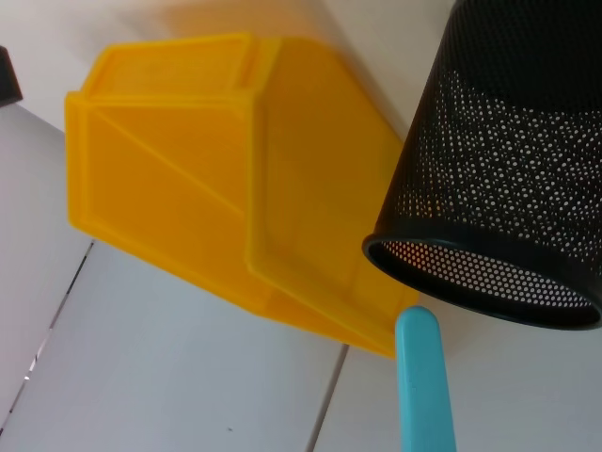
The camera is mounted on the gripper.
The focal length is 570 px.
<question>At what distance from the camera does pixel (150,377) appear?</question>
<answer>~21.6 in</answer>
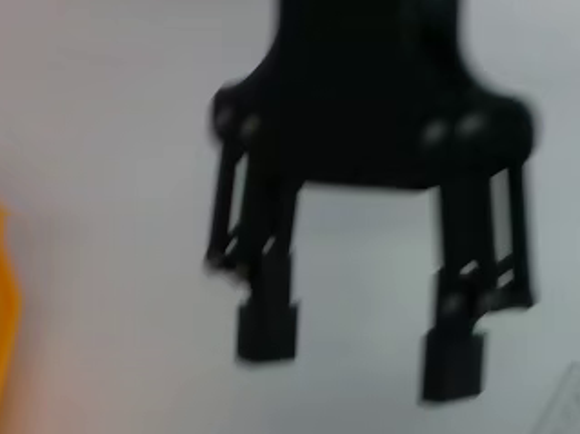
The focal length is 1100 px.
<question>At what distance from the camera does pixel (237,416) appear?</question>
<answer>~15.9 in</answer>
